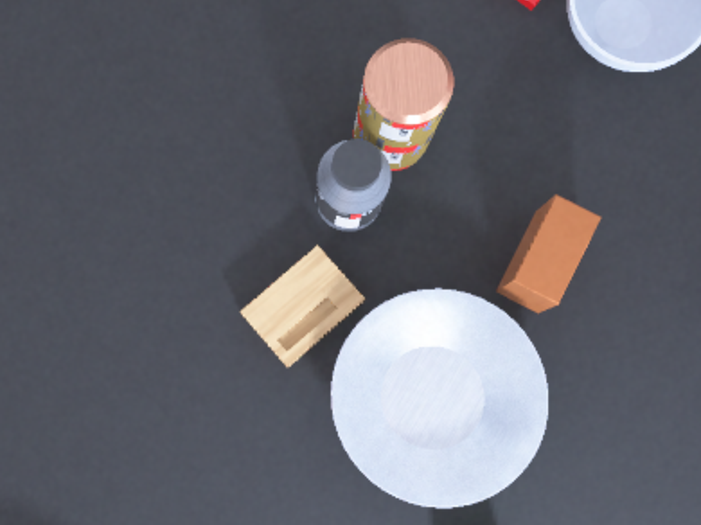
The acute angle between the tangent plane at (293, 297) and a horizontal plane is 0 degrees.
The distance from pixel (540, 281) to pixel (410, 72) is 0.161 metres.
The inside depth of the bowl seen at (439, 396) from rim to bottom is 0.035 metres.
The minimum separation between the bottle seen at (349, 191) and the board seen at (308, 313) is 0.019 metres.
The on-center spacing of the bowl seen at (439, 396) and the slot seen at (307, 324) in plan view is 0.097 metres.
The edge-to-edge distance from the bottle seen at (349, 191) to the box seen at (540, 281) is 0.096 metres.
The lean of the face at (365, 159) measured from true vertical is 90 degrees.
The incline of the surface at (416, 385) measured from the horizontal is 0 degrees.
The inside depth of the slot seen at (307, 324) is 0.006 metres.
